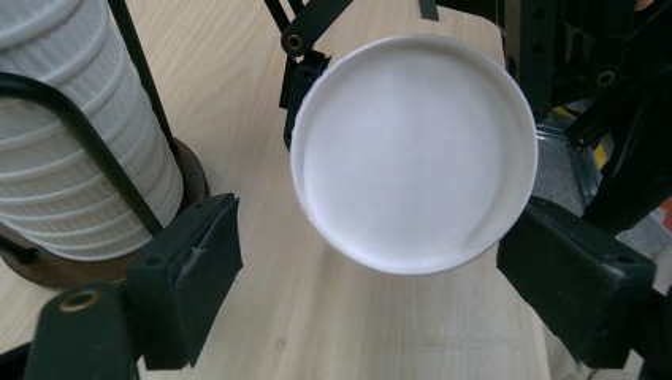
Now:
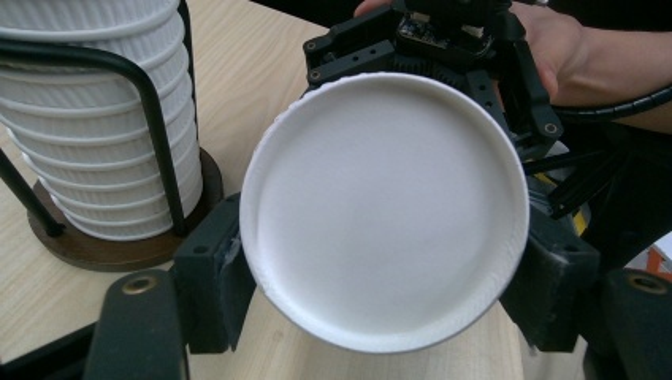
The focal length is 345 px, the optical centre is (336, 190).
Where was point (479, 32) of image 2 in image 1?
out of view
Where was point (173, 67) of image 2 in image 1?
[103, 68]
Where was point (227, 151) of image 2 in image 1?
[209, 138]
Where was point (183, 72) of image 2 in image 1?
[122, 67]
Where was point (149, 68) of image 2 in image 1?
[66, 80]
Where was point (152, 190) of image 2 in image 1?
[119, 209]
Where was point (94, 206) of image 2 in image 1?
[56, 234]
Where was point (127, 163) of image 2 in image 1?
[76, 190]
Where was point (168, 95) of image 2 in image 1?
[106, 104]
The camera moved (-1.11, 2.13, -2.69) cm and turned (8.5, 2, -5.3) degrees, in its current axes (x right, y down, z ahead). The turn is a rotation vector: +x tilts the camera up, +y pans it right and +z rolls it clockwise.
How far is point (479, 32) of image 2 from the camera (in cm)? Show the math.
Same point in image 1: out of view, so can't triangulate
Depth ≈ 16.8 cm
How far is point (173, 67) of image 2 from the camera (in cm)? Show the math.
Same point in image 1: (103, 68)
Lens distortion: small
Corrected for the turn = (103, 68) rotated by (-8.5, -2, 5.3) degrees = (106, 100)
Parallax in x = 106 - 173 = -67 px
Pixels from centre = 106 - 336 = -230 px
Depth = (focal length × move right - pixels from centre × move ahead) / parallax = (345 × (-1.11) - (-230) × (-2.69)) / (-67) = (-382.95 - 618.7) / (-67) = -1001.65 / (-67) = 14.9 cm
